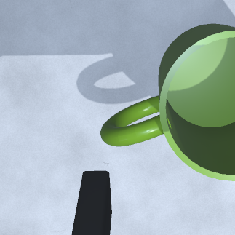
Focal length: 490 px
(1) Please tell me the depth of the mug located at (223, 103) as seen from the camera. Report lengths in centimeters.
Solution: It's 32.4 centimeters away.
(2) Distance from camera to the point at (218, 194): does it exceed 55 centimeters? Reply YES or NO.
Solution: NO
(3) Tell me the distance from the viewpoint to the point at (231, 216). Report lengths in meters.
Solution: Around 0.345 meters.
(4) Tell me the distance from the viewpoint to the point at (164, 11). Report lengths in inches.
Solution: That's 12.5 inches.
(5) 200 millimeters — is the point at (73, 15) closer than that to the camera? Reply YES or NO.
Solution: NO
